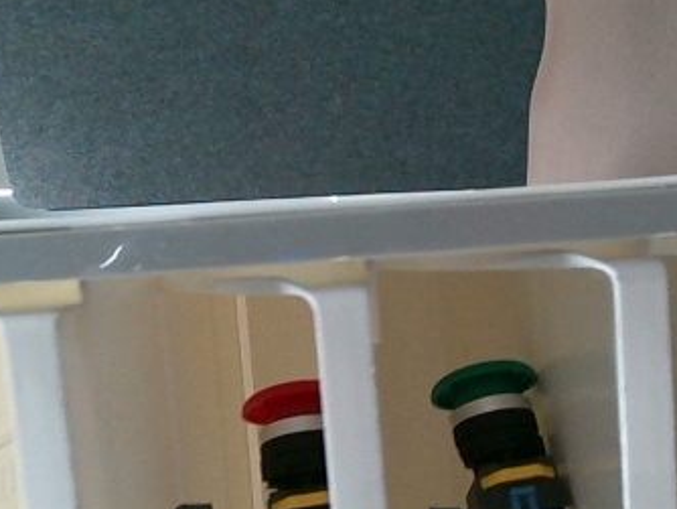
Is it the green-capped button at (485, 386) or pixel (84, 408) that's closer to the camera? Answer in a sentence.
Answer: When the green-capped button at (485, 386) and pixel (84, 408) are compared by distance to the camera, the closer is pixel (84, 408).
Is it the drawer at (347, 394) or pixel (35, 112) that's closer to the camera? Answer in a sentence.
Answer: When the drawer at (347, 394) and pixel (35, 112) are compared by distance to the camera, the closer is the drawer at (347, 394).
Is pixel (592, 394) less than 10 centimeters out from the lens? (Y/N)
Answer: N
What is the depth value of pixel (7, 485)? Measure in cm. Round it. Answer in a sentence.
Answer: The z-distance from the camera to pixel (7, 485) is 28 centimeters.
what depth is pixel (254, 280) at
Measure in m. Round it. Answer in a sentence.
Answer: The distance from the camera to pixel (254, 280) is 0.17 meters.
